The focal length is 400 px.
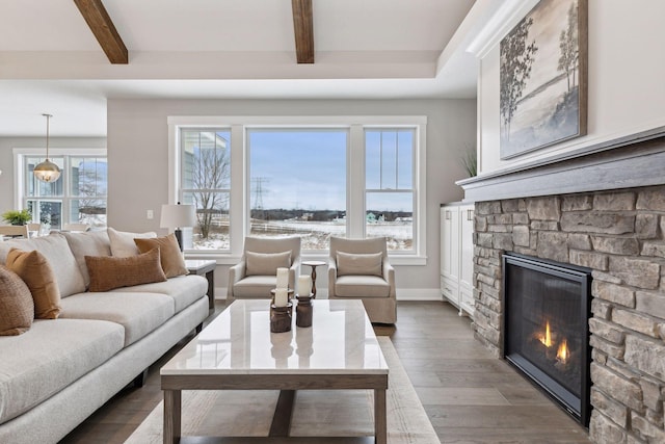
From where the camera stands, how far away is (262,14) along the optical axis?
3.94 meters

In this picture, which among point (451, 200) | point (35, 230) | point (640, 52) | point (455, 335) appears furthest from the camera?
point (35, 230)

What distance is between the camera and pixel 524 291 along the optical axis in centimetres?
287

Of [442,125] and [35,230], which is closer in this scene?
[442,125]

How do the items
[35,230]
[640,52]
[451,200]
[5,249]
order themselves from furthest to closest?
[35,230] → [451,200] → [5,249] → [640,52]

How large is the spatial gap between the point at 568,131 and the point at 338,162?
11.2 ft

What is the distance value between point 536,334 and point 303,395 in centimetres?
158

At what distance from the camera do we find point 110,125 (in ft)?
16.9

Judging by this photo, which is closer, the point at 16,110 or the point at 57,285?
the point at 57,285

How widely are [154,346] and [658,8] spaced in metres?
3.18

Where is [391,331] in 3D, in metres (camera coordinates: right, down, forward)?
(0.55, 1.02, 3.76)

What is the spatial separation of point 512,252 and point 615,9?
1649mm

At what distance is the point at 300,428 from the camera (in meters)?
2.04

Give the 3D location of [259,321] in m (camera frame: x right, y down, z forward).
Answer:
(-0.44, 0.59, 2.41)

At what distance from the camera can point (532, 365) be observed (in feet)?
8.85

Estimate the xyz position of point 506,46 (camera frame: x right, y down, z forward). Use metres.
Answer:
(1.28, -1.29, 2.96)

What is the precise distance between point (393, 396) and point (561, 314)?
1.11m

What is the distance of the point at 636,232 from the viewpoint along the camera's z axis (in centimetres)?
173

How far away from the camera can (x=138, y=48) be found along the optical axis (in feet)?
14.2

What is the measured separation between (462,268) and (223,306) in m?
2.74

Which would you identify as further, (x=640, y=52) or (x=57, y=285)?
(x=57, y=285)

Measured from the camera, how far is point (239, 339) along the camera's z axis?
2043 millimetres

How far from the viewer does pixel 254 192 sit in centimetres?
543
